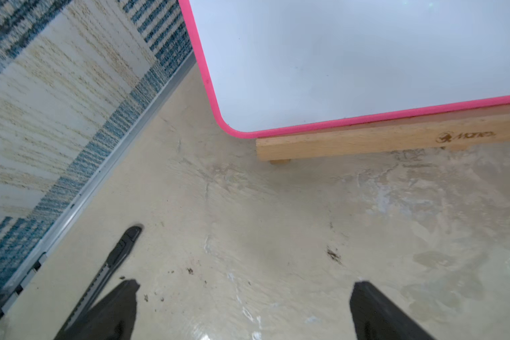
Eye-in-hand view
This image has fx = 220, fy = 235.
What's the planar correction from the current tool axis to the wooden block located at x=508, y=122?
Roughly 17.4 centimeters right and 4.4 centimeters up.
